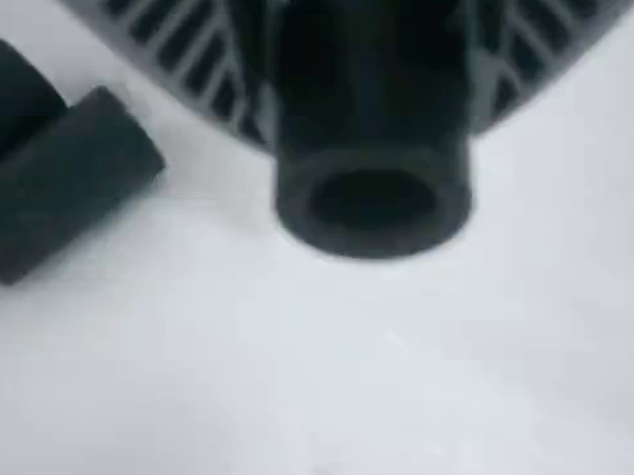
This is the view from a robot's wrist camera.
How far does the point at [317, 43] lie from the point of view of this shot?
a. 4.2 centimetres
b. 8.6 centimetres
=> b
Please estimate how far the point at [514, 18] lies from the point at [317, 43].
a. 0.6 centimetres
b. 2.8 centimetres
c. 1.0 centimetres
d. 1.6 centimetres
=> b
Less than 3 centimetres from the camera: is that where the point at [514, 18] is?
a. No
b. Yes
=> a
